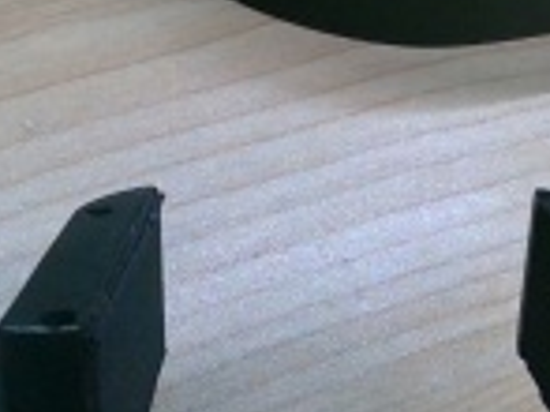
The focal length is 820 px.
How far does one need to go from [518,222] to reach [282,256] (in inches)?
1.80

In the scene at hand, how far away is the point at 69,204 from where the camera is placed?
130 mm

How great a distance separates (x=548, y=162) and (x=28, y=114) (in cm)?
9.7

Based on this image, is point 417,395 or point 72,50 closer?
point 417,395

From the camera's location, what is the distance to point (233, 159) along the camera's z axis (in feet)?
0.466

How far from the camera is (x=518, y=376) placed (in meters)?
0.132

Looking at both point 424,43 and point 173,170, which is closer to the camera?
point 173,170

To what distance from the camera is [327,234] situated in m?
0.138

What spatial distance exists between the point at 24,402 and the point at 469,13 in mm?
120

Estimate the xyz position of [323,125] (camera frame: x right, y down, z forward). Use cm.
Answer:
(0.9, -1.5, 15.0)

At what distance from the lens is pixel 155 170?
13.7 centimetres

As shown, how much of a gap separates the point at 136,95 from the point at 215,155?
0.018 m

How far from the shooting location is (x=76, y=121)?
139mm

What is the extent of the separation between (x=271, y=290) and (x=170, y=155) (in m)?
0.030

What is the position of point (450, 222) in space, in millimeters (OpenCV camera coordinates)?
(31, 3, 145)

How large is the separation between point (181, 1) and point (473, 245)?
0.237 ft

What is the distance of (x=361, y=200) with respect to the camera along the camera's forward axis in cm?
14.3

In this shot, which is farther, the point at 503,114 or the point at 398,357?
the point at 503,114

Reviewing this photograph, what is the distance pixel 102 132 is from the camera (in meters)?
0.139

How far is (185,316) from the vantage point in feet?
0.410

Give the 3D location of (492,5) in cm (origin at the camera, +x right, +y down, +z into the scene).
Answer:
(4.2, -3.9, 15.9)
